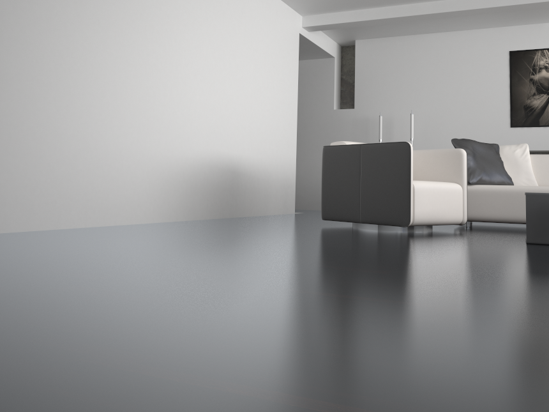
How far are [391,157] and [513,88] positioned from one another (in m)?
3.92

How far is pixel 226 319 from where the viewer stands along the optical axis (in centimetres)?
127

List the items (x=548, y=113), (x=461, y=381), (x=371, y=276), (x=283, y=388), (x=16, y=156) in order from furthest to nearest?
1. (x=548, y=113)
2. (x=16, y=156)
3. (x=371, y=276)
4. (x=461, y=381)
5. (x=283, y=388)

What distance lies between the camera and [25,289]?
1.55 m

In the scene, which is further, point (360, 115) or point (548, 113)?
point (360, 115)

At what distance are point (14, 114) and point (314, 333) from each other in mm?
2625

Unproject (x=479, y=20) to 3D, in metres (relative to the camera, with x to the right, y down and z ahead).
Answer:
(2.61, -2.34, 6.94)

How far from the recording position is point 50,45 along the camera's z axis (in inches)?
131

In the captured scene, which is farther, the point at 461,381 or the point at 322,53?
the point at 322,53

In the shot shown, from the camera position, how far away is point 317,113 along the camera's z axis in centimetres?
829

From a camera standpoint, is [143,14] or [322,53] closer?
[143,14]

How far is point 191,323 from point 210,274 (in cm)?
68

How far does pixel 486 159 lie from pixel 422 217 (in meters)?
1.57

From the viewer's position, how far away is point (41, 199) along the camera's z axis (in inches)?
133

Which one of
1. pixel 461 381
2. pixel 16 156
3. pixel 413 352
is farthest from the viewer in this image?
pixel 16 156

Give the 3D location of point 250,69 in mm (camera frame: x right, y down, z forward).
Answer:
(-249, -1411, 5730)

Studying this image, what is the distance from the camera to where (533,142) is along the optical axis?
23.2 feet

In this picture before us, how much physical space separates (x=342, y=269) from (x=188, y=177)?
2.89 metres

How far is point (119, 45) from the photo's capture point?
3887mm

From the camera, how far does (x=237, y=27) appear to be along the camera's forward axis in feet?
17.8

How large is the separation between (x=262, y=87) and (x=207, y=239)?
3226 mm

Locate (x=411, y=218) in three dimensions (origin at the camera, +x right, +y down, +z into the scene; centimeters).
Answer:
(97, 8, 404)

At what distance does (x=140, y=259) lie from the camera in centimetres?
222
